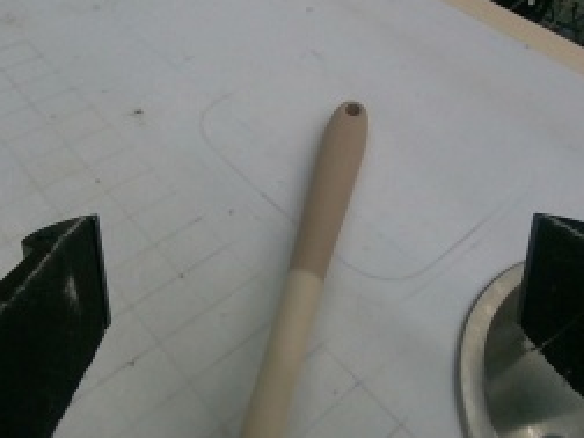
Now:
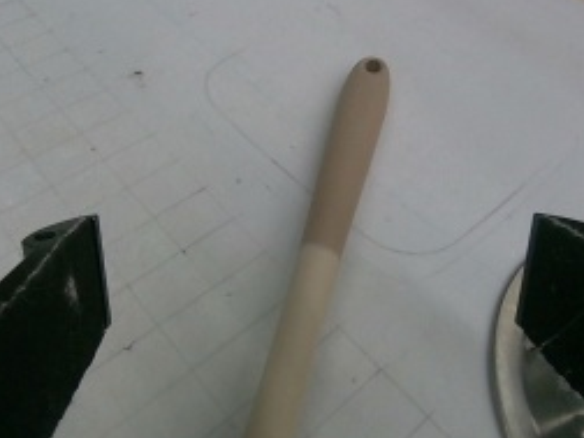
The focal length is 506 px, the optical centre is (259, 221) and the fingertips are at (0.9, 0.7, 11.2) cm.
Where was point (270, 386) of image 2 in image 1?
[262, 394]
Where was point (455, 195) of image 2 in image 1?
[426, 227]
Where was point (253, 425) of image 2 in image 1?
[247, 429]
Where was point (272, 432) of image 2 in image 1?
[263, 436]
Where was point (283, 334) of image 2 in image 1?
[273, 350]
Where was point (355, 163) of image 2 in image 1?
[337, 197]
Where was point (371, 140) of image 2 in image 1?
[351, 176]
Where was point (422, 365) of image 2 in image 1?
[396, 378]
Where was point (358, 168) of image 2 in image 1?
[339, 201]
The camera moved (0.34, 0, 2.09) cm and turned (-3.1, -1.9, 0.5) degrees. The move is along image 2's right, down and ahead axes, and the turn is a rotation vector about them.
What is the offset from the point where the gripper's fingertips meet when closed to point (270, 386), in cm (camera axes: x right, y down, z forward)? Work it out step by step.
In image 1: (262, 394)
Lens distortion: small
Without the rotation = (262, 394) rotated by (3.1, 1.9, -0.5) degrees = (280, 364)
Disparity in y = 364 - 386 = -22 px
Pixels from centre = 364 - 221 = 143 px
Depth = (focal length × move down - pixels from centre × move ahead) / disparity = (506 × 0 - 143 × 2.09) / (-22) = (0 - 298.87) / (-22) = -298.87 / (-22) = 13.6 cm
Right of the camera = (x - centre x) × depth / focal length = (270 - 259) × 13.6 / 506 = 0.3 cm
Down from the camera = (y - centre y) × depth / focal length = (386 - 221) × 13.6 / 506 = 4.4 cm
From the fingertips = (right, down, depth) - fingertips = (0.3, 4.4, 13.6) - (0.9, 0.7, 11.2) = (-0.6, 3.7, 2.4) cm
If I closed now, would that point be between the fingertips? no
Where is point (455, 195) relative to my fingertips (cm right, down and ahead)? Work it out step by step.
In image 1: (426, 227)
Lens distortion: small
Without the rotation = (426, 227) rotated by (3.1, 1.9, -0.5) degrees = (445, 198)
Disparity in x = 445 - 455 = -10 px
Pixels from centre = 445 - 259 = 186 px
Depth = (focal length × move right - pixels from centre × move ahead) / disparity = (506 × 0.34 - 186 × 2.09) / (-10) = (172.04 - 388.74) / (-10) = -216.7 / (-10) = 21.7 cm
Right of the camera = (x - centre x) × depth / focal length = (455 - 259) × 21.7 / 506 = 8.4 cm
Down from the camera = (y - centre y) × depth / focal length = (195 - 221) × 21.7 / 506 = -1.1 cm
From the fingertips = (right, down, depth) - fingertips = (8.4, -1.1, 21.7) - (0.9, 0.7, 11.2) = (7.5, -1.8, 10.5) cm
If I closed now, would that point be between the fingertips? no
